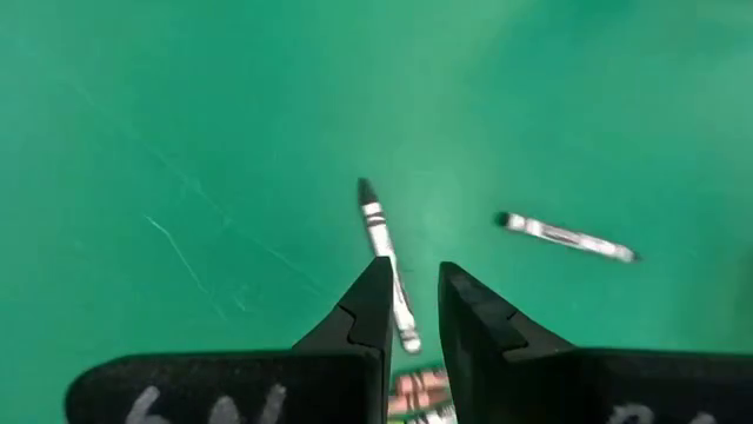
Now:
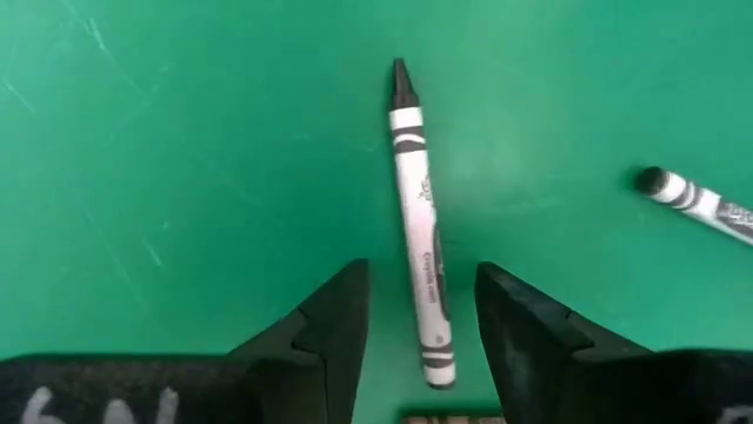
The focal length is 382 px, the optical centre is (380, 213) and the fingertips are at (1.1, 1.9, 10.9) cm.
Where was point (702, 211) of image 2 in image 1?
[535, 231]
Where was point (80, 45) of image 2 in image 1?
[190, 195]
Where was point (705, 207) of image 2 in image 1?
[535, 229]
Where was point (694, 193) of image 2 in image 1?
[527, 223]
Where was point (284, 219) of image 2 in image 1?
[311, 271]
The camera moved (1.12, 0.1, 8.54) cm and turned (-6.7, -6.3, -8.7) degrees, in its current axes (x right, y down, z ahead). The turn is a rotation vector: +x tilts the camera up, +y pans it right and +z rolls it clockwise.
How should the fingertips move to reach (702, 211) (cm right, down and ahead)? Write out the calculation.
In image 1: (535, 231)
Lens distortion: small
Corrected for the turn = (535, 231) rotated by (6.7, 6.3, 8.7) degrees = (584, 214)
Disparity in x = 584 - 702 = -118 px
Pixels from centre = 584 - 380 = 204 px
Depth = (focal length · move right - pixels from centre · move ahead) / disparity = (382 · 1.12 - 204 · 8.54) / (-118) = (427.84 - 1742.16) / (-118) = -1314.32 / (-118) = 11.1 cm
Right of the camera = (x - centre x) · depth / focal length = (702 - 380) · 11.1 / 382 = 9.4 cm
Down from the camera = (y - centre y) · depth / focal length = (211 - 213) · 11.1 / 382 = -0.1 cm
From the fingertips = (right, down, depth) - fingertips = (9.4, -0.1, 11.1) - (1.1, 1.9, 10.9) = (8.3, -2.0, 0.2) cm
Between the fingers? no
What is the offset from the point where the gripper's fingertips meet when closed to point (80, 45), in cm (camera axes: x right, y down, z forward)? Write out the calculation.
In image 1: (190, 195)
Lens distortion: small
Corrected for the turn = (190, 195) rotated by (6.7, 6.3, 8.7) degrees = (245, 127)
Disparity in x = 245 - 80 = 165 px
Pixels from centre = 245 - 380 = -135 px
Depth = (focal length · move right - pixels from centre · move ahead) / disparity = (382 · 1.12 - (-135) · 8.54) / 165 = (427.84 - (-1152.9)) / 165 = 1580.74 / 165 = 9.6 cm
Right of the camera = (x - centre x) · depth / focal length = (80 - 380) · 9.6 / 382 = -7.5 cm
Down from the camera = (y - centre y) · depth / focal length = (45 - 213) · 9.6 / 382 = -4.2 cm
From the fingertips = (right, down, depth) - fingertips = (-7.5, -4.2, 9.6) - (1.1, 1.9, 10.9) = (-8.6, -6.1, -1.3) cm
Between the fingers? no
